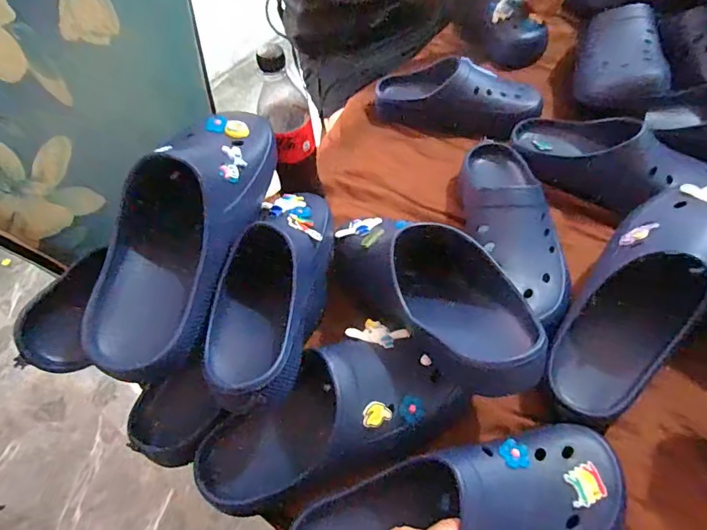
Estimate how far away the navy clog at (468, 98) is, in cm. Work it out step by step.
Opposite edges: (377, 82), (542, 111)
Physical size ≈ 26.0 cm
Size in the image = √((542 - 377)² + (111 - 82)²) = 168 px
Focal length ≈ 470 px
Distance from the camera = focal length · physical size / size in the image = 470 · 26.0 / 168 = 72.7 cm
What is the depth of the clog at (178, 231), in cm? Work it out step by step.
Opposite edges: (235, 112), (108, 375)
Physical size ≈ 27.1 cm
Size in the image = √((235 - 108)² + (375 - 112)²) = 292 px
Distance from the camera = focal length · physical size / size in the image = 470 · 27.1 / 292 = 43.6 cm
